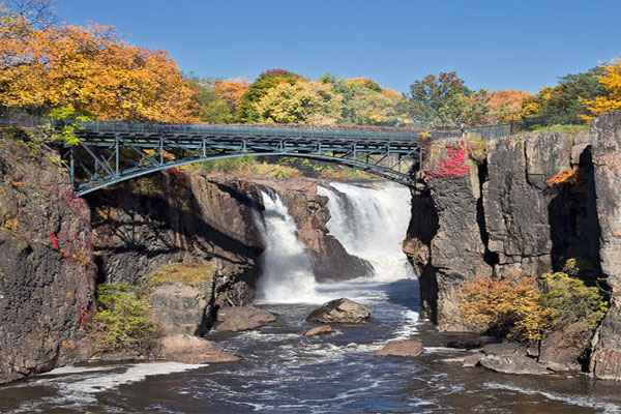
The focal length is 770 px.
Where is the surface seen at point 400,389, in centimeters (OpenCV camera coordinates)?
(375, 766, 3231)

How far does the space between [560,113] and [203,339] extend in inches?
1168

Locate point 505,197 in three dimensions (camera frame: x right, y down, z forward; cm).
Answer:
(1092, -55, 4312)

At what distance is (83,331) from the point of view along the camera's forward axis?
38.3m

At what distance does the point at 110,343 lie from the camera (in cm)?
3831

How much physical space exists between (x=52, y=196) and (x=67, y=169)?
390 centimetres

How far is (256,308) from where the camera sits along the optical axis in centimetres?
5050

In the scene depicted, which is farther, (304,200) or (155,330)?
(304,200)

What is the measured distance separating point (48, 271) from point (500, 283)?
76.4 ft

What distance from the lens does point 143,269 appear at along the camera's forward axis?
48469 mm

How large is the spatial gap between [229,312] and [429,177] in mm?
15066

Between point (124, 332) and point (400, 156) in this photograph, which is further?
point (400, 156)

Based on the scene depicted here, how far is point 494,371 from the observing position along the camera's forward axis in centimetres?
3459

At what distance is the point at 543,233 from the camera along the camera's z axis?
42.0m

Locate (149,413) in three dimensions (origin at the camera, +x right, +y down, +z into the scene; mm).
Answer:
(-6078, 7797, 29094)

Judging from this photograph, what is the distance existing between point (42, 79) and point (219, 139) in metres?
11.3

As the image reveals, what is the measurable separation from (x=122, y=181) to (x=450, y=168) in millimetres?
20098

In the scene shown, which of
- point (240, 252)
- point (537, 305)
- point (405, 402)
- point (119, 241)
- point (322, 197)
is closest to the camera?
point (405, 402)

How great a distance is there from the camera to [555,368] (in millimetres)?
33938

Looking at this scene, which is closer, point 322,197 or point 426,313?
point 426,313

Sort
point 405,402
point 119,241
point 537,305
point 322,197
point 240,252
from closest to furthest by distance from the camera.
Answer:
point 405,402 < point 537,305 < point 119,241 < point 240,252 < point 322,197

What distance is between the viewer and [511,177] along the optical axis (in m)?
42.8

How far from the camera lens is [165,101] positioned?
231 ft
